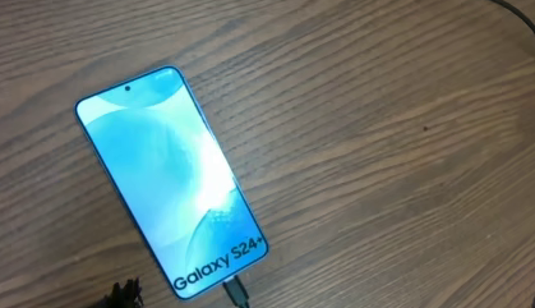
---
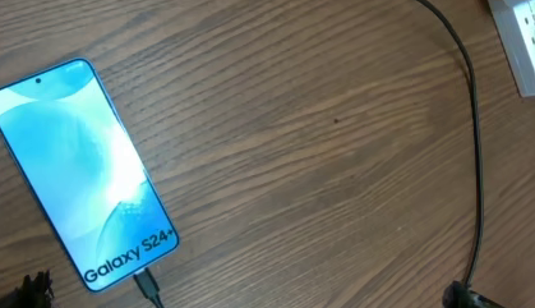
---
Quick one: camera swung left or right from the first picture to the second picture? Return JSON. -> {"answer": "right"}
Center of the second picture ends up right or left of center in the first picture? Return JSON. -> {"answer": "right"}
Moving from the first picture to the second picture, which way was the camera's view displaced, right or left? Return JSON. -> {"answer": "right"}
